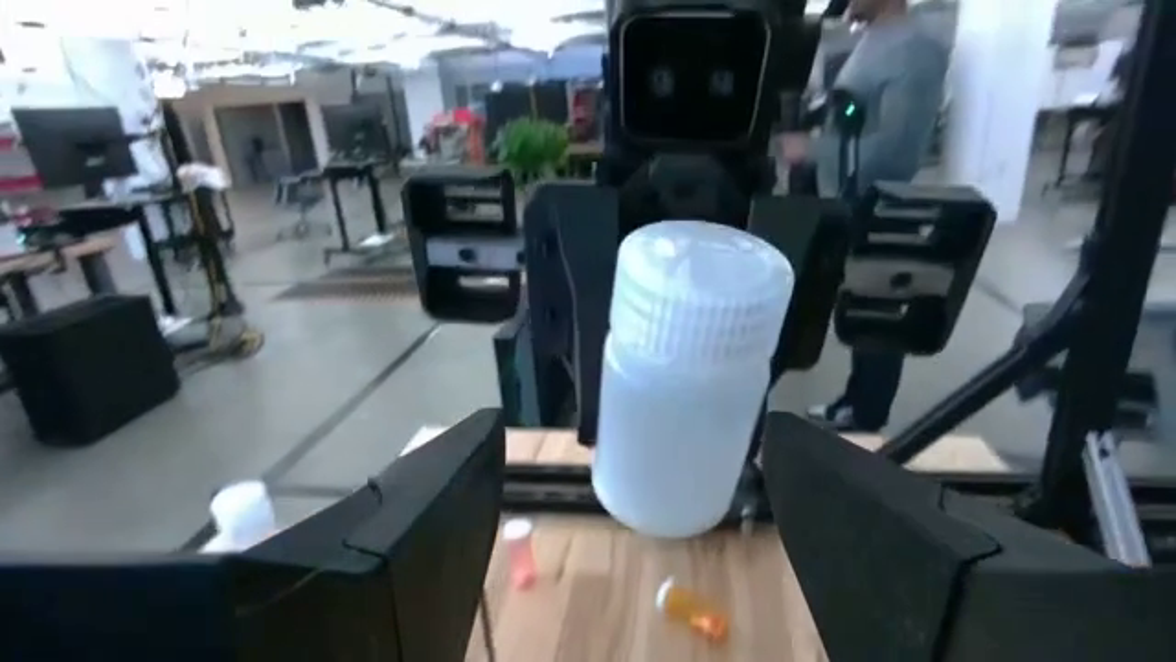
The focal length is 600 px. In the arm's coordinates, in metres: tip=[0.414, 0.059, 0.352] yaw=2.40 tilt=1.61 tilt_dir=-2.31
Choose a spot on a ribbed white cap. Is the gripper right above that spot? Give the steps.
Ribbed white cap: at (704, 276)
Spot straight below the gripper: (646, 439)
Offset right in the image ≈ 0.011 m
Offset up in the image ≈ -0.003 m
Image right, in the arm's axes = (cos(yaw), sin(yaw)) = (cos(2.40), sin(2.40)) = (-0.737, 0.675)
Image up, in the arm's axes = (-sin(yaw), cos(yaw)) = (-0.675, -0.737)
Move = offset right × image right + offset up × image up = 0.011 × (-0.737, 0.675) + (-0.003) × (-0.675, -0.737) = (-0.006, 0.010) m
New position = tip + move = (0.414, 0.059) + (-0.006, 0.010) = (0.408, 0.069) m
Distance to move = √((-0.006)² + 0.010²) = 0.012 m
Lined up (within 0.02 m)? 0.012 < 0.02, so yes
